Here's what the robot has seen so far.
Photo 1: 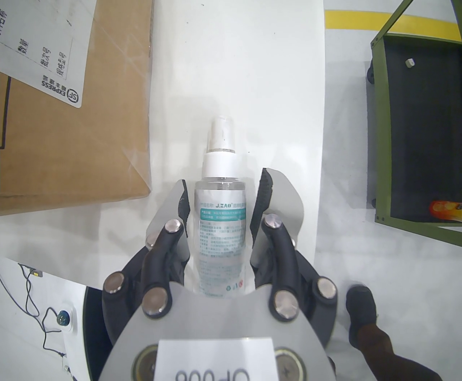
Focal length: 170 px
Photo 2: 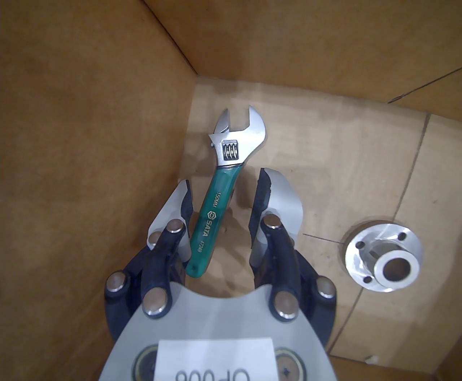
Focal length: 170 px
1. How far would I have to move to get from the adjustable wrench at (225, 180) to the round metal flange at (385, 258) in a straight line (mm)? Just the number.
121
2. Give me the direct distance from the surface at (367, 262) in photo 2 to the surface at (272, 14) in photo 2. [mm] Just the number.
158
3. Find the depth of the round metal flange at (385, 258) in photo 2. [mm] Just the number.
106
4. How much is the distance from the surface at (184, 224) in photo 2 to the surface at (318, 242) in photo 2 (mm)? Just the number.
109
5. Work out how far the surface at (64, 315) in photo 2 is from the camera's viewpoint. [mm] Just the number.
67
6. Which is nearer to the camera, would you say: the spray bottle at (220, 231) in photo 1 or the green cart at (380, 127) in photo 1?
spray bottle
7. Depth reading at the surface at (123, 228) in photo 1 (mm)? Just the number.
171
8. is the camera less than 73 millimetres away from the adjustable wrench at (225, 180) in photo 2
no
